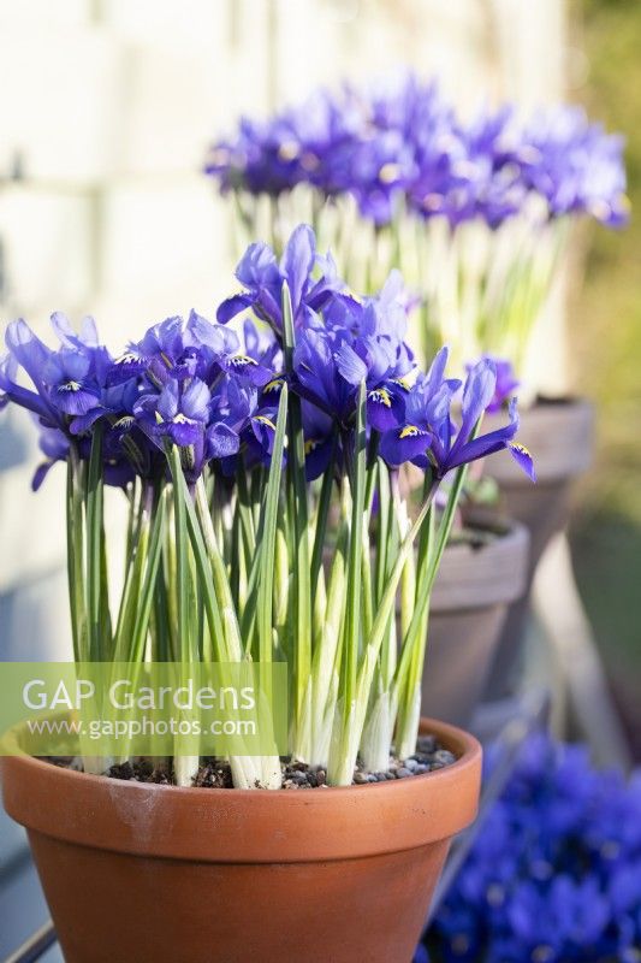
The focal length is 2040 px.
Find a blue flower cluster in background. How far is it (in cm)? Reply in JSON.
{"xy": [426, 158], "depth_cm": 98.7}
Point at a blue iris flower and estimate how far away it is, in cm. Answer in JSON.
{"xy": [440, 426], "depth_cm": 65.8}
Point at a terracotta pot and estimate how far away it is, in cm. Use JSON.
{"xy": [539, 502], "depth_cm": 109.3}
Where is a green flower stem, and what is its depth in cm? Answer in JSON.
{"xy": [297, 523], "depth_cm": 67.5}
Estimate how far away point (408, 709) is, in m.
0.706
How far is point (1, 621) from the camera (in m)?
0.814
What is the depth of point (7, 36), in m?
0.966
